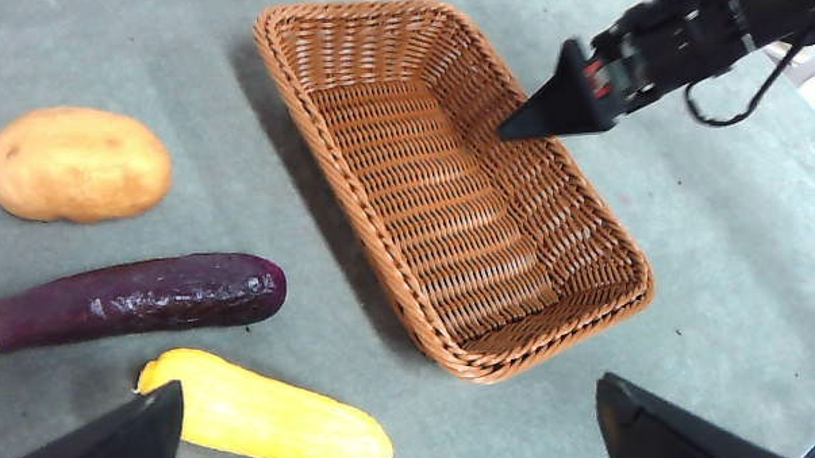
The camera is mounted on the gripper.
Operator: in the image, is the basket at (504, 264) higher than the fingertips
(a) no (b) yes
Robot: b
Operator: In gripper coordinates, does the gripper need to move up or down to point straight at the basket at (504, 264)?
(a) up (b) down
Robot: b
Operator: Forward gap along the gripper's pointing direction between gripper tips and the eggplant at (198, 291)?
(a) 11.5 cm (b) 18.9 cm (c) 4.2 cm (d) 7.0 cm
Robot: b
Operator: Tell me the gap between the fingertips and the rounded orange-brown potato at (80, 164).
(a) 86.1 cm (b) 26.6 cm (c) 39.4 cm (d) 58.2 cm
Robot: b
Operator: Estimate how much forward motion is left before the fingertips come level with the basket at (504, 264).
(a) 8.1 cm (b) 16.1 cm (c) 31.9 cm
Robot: c
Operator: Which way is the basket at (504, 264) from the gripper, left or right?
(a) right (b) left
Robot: a
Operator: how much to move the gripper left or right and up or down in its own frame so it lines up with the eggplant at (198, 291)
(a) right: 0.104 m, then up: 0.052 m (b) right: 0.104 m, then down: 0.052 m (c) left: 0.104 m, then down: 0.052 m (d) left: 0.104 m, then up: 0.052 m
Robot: c
